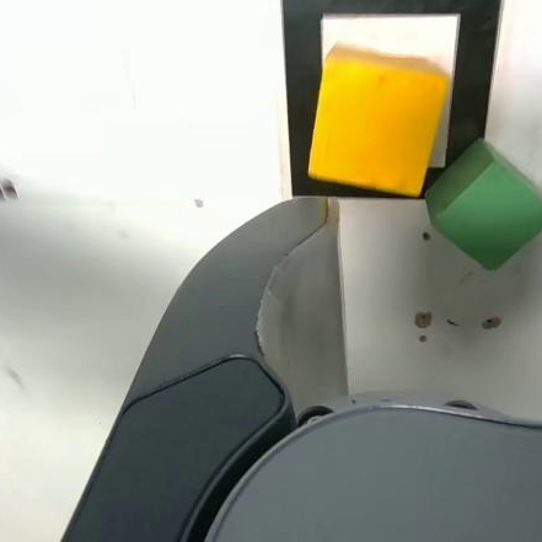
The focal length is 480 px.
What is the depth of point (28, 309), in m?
0.312
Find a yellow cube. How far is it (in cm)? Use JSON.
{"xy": [377, 119], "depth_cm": 15.6}
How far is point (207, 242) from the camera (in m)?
0.277
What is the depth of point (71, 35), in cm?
23.0
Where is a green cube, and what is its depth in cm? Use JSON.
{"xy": [487, 204], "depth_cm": 20.8}
